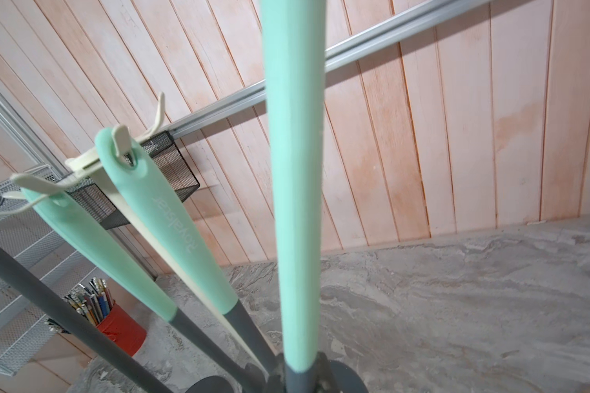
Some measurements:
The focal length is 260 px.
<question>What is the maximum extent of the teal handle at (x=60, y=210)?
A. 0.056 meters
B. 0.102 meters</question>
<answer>B.</answer>
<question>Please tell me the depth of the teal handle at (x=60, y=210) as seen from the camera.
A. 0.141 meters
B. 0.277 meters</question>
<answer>A.</answer>
